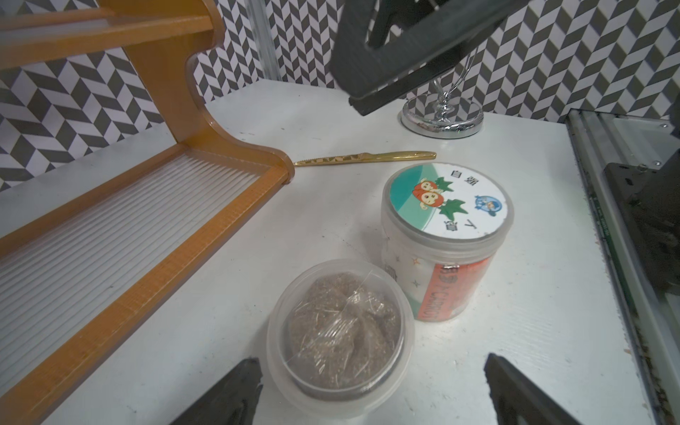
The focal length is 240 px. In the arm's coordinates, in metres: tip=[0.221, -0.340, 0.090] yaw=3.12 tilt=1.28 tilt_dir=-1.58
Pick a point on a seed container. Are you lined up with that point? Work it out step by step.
Seed container: at (340, 333)
Going straight down, the gripper lands at: (358, 377)
Offset right in the picture ≈ -0.009 m
Offset up in the picture ≈ 0.018 m
Picture right, in the arm's axes = (cos(yaw), sin(yaw)) = (cos(3.12), sin(3.12)) = (-1.000, 0.022)
Picture up, in the arm's axes = (-sin(yaw), cos(yaw)) = (-0.022, -1.000)
Move = offset right · picture right + offset up · picture up = -0.009 · (-1.000, 0.022) + 0.018 · (-0.022, -1.000) = (0.009, -0.018) m
New position = tip + move = (0.221, -0.340) + (0.009, -0.018) = (0.230, -0.358) m
Length of the move = √(0.009² + (-0.018)²) = 0.02012 m
Lined up (within 0.02 m)? 0.02012 ≥ 0.02, so no
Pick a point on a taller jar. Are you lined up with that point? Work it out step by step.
Taller jar: at (445, 236)
Going straight down, the gripper lands at: (358, 377)
Offset right in the picture ≈ 0.052 m
Offset up in the picture ≈ 0.061 m
Picture right, in the arm's axes = (cos(yaw), sin(yaw)) = (cos(3.12), sin(3.12)) = (-1.000, 0.022)
Picture up, in the arm's axes = (-sin(yaw), cos(yaw)) = (-0.022, -1.000)
Move = offset right · picture right + offset up · picture up = 0.052 · (-1.000, 0.022) + 0.061 · (-0.022, -1.000) = (-0.053, -0.060) m
New position = tip + move = (0.221, -0.340) + (-0.053, -0.060) = (0.168, -0.400) m
Length of the move = √((-0.053)² + (-0.060)²) = 0.080 m
Lined up (within 0.02 m)? 0.080 ≥ 0.02, so no
